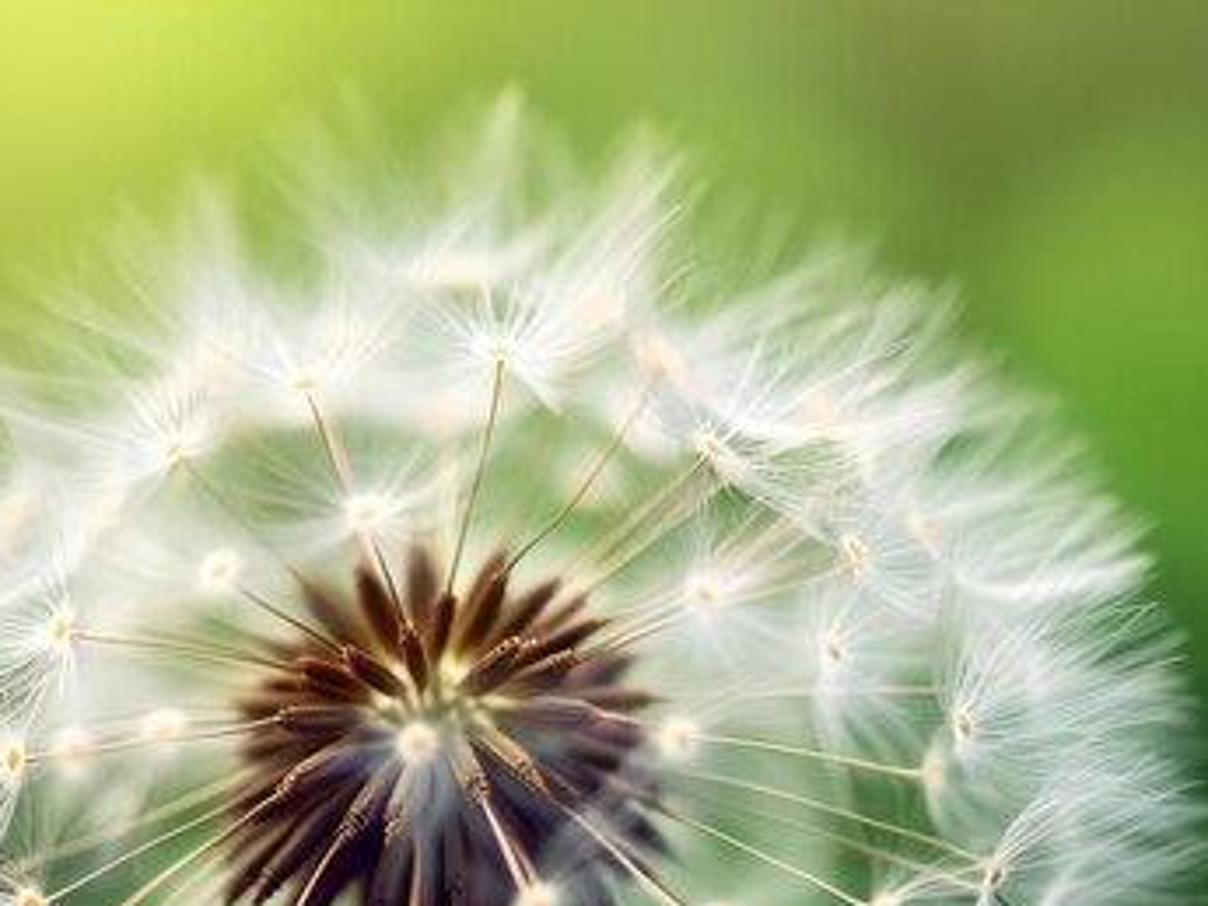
camera-to-dark brown core distance - 9.7 centimeters.
